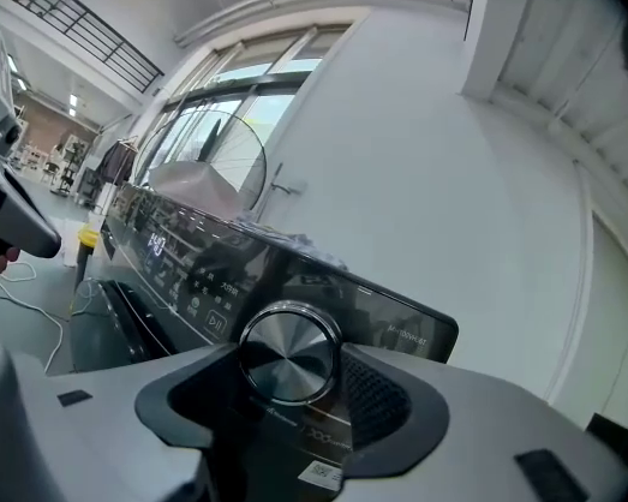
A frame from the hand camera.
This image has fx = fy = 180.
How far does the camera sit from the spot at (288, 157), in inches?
Looks like 40.0 in.
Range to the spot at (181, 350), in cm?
Roughly 12.1 cm.
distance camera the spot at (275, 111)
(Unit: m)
The spot at (275, 111) sits about 1.487 m away.
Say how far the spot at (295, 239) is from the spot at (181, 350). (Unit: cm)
Around 21.4 cm.
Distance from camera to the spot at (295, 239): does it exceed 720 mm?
No.
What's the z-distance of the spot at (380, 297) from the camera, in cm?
10.4 cm, roughly.
